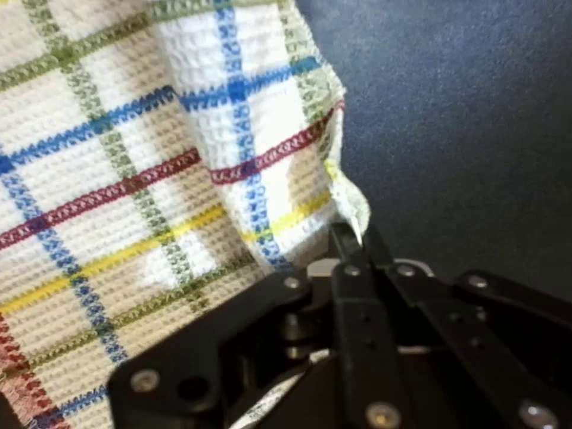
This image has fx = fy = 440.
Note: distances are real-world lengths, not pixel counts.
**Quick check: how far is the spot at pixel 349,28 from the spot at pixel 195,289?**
0.139 m

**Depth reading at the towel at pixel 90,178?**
0.183 m

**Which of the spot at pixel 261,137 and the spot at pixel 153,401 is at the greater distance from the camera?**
the spot at pixel 261,137

